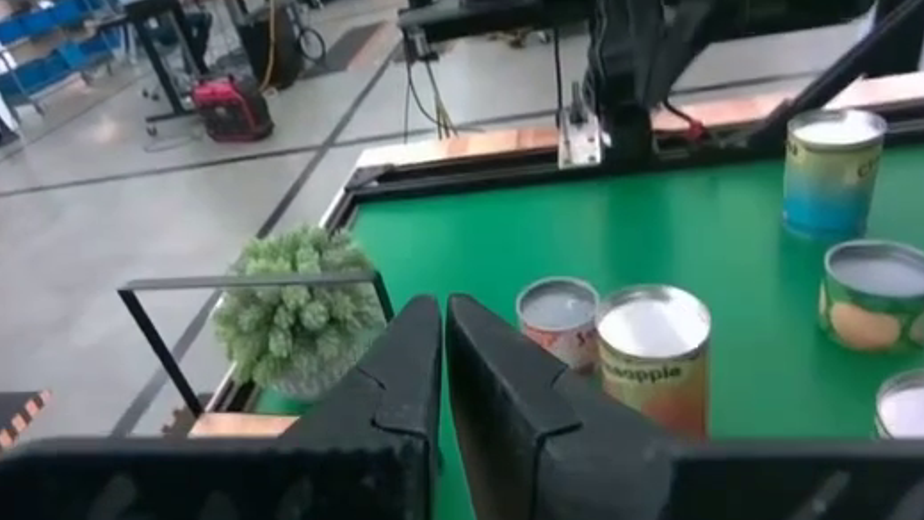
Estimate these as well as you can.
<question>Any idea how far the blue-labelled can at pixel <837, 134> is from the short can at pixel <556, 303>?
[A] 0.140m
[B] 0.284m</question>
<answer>[B] 0.284m</answer>
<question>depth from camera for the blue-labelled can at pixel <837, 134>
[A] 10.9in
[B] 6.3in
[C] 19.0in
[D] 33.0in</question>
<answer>[C] 19.0in</answer>
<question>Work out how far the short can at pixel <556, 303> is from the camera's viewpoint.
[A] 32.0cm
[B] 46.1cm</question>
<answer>[B] 46.1cm</answer>
